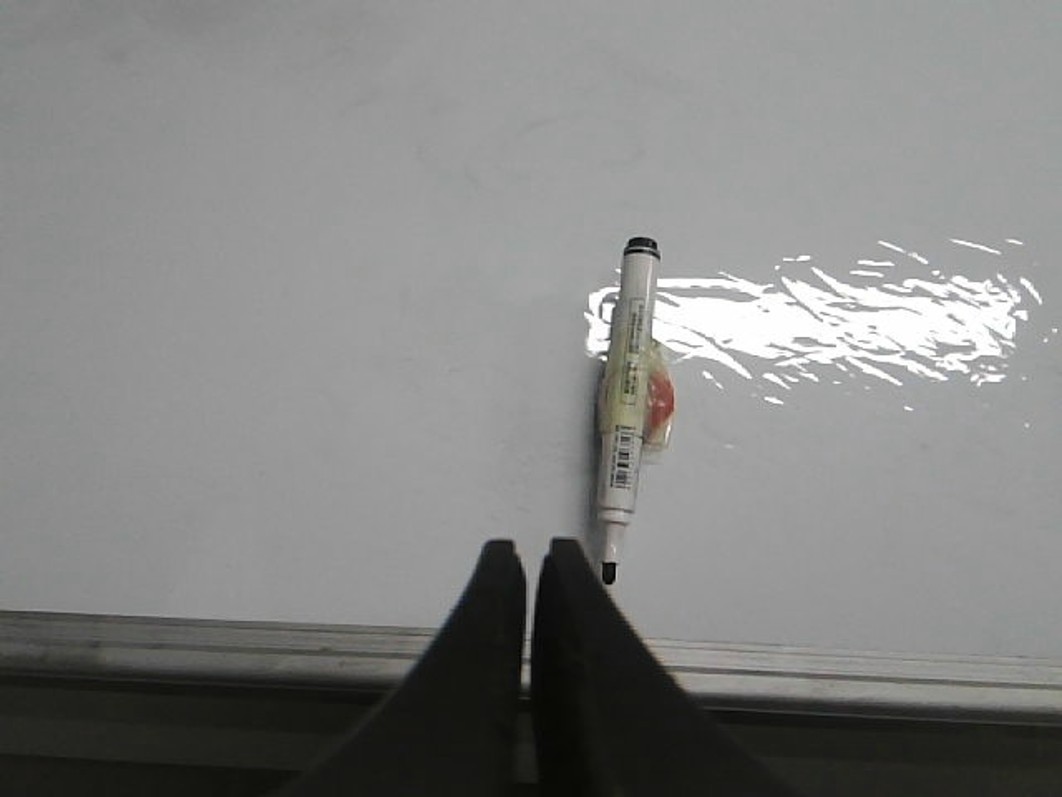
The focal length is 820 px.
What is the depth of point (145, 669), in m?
0.29
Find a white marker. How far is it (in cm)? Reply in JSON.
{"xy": [624, 386], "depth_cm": 31.7}
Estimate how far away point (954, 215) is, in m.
0.39
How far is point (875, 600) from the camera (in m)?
0.31
